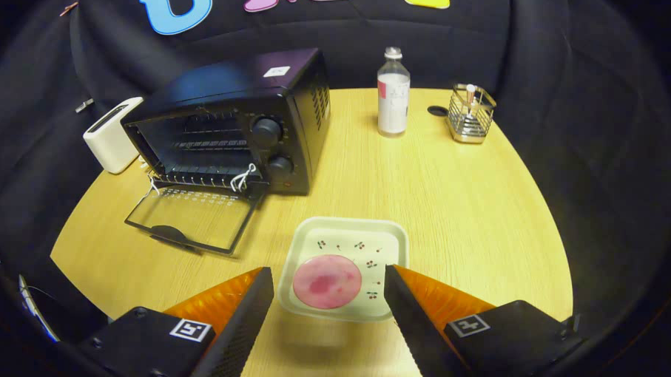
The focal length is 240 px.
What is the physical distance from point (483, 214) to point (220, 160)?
0.47 metres

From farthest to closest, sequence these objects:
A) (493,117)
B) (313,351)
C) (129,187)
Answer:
(493,117)
(129,187)
(313,351)

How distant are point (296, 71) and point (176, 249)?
1.198 ft

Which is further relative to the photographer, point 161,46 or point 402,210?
point 161,46

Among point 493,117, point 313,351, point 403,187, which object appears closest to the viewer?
point 313,351

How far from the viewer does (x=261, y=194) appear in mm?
354

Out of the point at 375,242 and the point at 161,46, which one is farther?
the point at 161,46

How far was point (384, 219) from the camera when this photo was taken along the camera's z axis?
1.102ft

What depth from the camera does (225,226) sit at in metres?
0.35

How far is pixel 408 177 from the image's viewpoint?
39.0cm

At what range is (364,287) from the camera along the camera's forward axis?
10.44 inches

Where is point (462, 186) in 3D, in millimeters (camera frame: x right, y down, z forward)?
(210, -1, 361)

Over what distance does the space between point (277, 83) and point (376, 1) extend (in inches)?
23.01

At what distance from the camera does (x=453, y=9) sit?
498 millimetres

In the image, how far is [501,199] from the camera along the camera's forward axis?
32.9cm

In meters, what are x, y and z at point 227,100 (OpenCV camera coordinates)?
(-0.128, -0.119, 0.249)

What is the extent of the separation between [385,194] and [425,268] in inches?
5.74

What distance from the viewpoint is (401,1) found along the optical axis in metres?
0.50

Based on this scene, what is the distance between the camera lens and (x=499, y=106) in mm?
772

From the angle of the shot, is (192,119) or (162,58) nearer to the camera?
(192,119)

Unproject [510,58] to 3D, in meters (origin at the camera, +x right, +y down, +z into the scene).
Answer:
(0.672, -0.543, 0.595)

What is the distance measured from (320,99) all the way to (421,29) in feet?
1.77

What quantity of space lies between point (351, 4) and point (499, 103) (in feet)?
2.34
